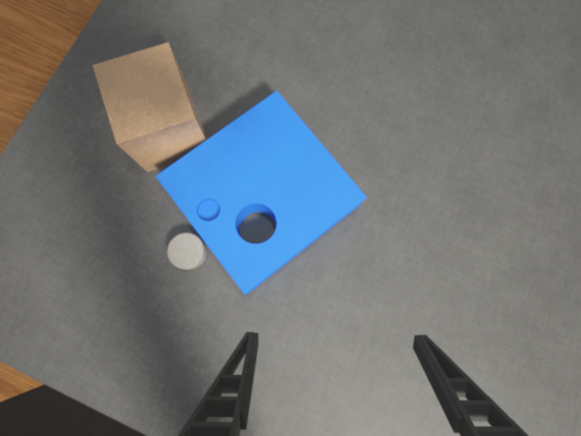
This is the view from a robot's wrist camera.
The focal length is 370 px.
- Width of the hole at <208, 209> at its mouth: 2.6 centimetres
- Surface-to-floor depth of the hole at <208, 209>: 0.7 centimetres
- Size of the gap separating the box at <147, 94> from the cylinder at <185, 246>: 9.2 centimetres
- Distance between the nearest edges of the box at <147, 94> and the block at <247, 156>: 0.5 centimetres
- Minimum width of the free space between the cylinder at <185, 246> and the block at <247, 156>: 0.4 centimetres
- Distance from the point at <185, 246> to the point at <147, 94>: 17.0 centimetres
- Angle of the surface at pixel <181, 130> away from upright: 0 deg
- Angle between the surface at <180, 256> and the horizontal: 0 deg
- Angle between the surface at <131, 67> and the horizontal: 0 deg
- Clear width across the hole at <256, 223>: 4.6 centimetres
